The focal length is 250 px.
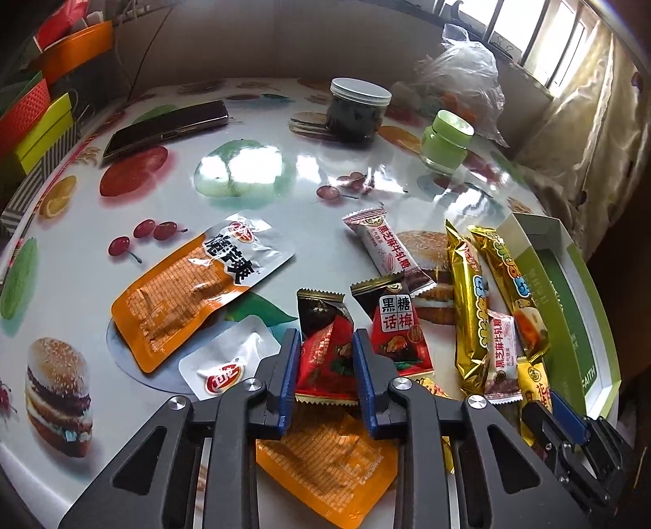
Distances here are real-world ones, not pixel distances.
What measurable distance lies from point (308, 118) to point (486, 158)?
0.30 meters

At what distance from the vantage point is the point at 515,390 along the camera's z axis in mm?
119

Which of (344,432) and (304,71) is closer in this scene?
(344,432)

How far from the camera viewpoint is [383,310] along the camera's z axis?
127 mm

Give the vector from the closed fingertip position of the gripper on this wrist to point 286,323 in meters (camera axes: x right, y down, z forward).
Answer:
(-0.021, -0.007, 0.007)

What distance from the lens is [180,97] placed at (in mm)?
283

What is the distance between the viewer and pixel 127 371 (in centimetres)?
10.4

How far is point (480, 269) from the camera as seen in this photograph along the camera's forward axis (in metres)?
0.16

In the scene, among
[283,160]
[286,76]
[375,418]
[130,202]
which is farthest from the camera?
[286,76]

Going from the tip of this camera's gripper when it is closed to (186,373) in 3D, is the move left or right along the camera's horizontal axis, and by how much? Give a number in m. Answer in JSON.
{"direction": "left", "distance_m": 0.071}

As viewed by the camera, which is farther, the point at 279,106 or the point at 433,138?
the point at 279,106

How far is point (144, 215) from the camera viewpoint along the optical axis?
6.23 inches

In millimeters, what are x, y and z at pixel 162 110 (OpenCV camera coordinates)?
(-241, -244, 256)

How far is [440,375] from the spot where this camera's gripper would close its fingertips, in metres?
0.08

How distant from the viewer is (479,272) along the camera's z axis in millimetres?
154

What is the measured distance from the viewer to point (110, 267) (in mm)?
132

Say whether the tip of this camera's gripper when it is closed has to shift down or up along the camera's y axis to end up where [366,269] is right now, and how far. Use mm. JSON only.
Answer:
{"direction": "up", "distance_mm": 37}

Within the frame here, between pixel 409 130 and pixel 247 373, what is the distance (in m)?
0.36

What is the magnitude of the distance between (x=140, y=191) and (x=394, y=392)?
0.24m

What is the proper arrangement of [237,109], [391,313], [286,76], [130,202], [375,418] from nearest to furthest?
[375,418] < [391,313] < [130,202] < [237,109] < [286,76]

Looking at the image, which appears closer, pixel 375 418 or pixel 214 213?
pixel 375 418

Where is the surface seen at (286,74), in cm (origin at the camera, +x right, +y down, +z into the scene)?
(-7.3, -39.2, 37.6)

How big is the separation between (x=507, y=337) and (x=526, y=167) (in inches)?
25.15

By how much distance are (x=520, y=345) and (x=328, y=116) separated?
0.30 m

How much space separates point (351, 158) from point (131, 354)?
0.25 metres

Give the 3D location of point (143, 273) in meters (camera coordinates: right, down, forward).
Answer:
(-0.121, 0.000, 0.136)

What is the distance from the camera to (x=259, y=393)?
2.89 inches
